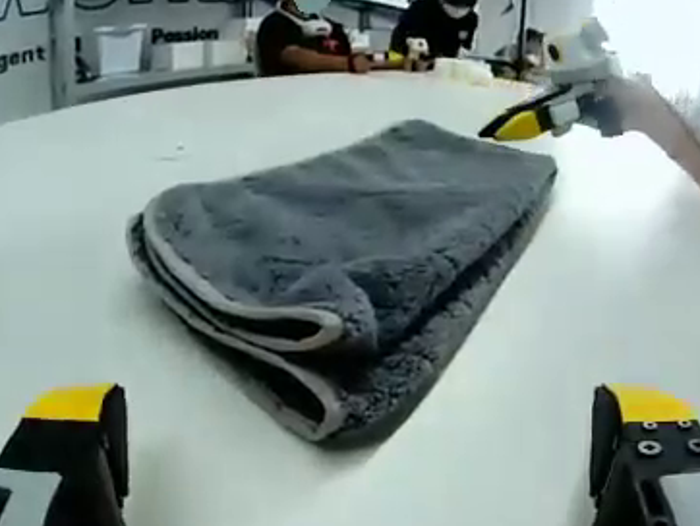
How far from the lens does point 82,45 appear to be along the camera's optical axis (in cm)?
183.4

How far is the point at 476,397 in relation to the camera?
0.504 feet

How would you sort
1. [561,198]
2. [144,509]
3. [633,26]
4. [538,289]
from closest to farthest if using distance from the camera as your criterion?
1. [144,509]
2. [538,289]
3. [561,198]
4. [633,26]

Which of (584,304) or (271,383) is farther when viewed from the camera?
(584,304)

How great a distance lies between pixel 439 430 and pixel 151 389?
0.112 meters

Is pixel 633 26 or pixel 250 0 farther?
pixel 633 26

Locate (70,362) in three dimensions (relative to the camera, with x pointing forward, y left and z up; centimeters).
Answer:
(14.9, 12.4, -4.9)

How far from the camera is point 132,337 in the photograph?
0.559 feet

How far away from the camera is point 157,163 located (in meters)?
0.389

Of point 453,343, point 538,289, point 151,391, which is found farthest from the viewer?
point 538,289

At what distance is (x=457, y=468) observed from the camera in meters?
0.125

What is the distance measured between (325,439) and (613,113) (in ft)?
1.524

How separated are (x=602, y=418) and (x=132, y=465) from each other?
0.150 m

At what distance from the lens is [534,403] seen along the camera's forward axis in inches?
5.89

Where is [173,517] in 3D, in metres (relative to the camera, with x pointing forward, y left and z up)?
(0.101, 0.054, -0.081)

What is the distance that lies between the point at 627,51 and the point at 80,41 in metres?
5.875

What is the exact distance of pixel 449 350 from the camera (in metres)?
0.176

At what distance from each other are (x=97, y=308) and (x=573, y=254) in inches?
11.74

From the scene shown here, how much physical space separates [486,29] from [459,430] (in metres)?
5.766

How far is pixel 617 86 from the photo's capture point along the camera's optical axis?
14.37 inches

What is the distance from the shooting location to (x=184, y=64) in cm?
199.5

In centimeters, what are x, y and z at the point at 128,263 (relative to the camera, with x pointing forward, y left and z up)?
(22.3, 13.4, -0.4)

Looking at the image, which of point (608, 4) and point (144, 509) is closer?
point (144, 509)
